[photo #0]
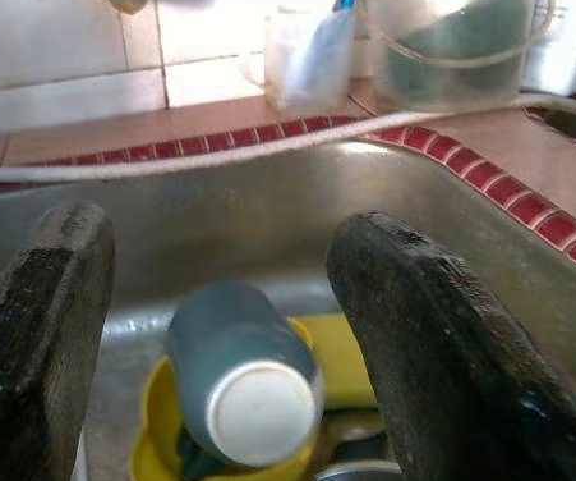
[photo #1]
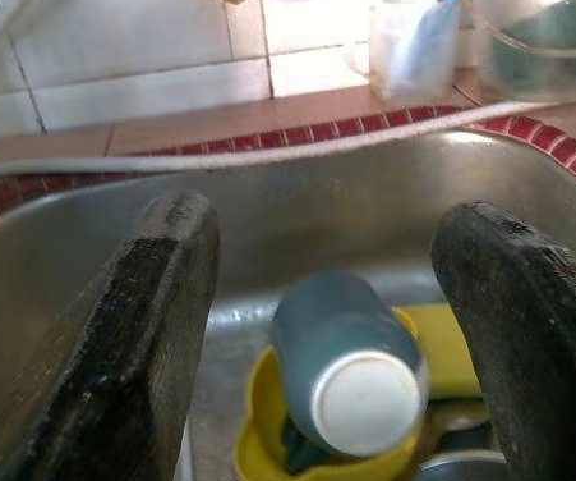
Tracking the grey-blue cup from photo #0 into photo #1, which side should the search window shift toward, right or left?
right
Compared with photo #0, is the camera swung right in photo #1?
no
